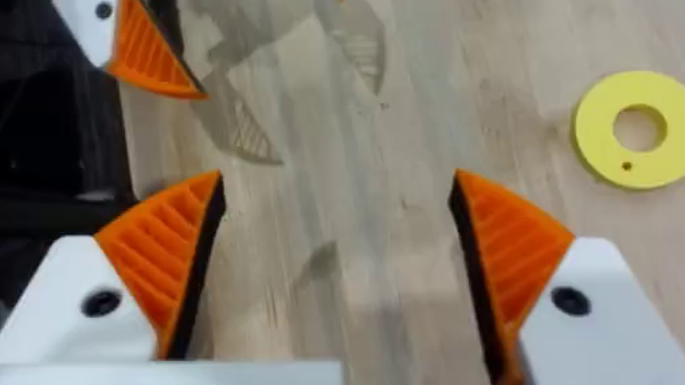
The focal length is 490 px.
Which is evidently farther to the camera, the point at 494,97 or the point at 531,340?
the point at 494,97

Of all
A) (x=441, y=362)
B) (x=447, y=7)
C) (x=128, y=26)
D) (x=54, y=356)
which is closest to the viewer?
(x=54, y=356)

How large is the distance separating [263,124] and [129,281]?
30.7 cm

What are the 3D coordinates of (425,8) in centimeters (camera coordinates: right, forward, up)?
(7.1, 42.4, 16.0)

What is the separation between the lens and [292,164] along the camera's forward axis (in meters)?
0.424

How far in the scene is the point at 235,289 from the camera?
415 mm

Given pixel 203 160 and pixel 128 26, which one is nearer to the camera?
pixel 128 26

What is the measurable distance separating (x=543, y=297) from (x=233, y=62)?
37.9 cm

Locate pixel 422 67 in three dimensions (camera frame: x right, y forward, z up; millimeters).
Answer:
(68, 418, 107)

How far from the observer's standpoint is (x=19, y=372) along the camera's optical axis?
4.30 inches

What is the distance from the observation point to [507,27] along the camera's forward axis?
411 mm

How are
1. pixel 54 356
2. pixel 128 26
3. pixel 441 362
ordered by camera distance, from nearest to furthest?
pixel 54 356, pixel 128 26, pixel 441 362

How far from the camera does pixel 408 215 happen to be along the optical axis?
0.402 m

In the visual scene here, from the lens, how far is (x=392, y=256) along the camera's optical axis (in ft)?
1.309

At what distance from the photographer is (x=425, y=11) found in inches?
16.70

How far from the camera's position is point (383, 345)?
1.282 feet

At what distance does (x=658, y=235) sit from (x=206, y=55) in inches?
15.84

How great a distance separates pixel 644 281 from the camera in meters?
0.369

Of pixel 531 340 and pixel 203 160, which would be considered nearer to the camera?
pixel 531 340

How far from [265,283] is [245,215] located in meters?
0.061

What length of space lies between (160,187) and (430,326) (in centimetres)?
26.3

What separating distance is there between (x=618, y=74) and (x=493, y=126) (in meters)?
0.103

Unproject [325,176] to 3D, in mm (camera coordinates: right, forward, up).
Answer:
(-15, 417, 14)
